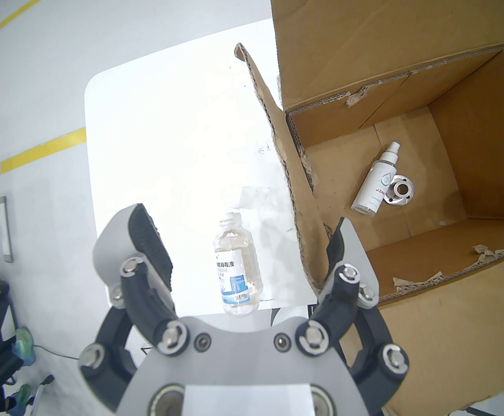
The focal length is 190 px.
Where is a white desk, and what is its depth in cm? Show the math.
Pixel: (178, 138)
Endpoints: (172, 48), (213, 313)
Size in pixels = √((213 − 172)² + (313 − 48)²) = 268 px
Physical size ≈ 58.6 cm
Depth = focal length × physical size ÷ size in pixels = 190 × 58.6 ÷ 268 = 41.5 cm
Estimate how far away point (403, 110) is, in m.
0.314
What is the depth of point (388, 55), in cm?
17.2
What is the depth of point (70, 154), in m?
1.132
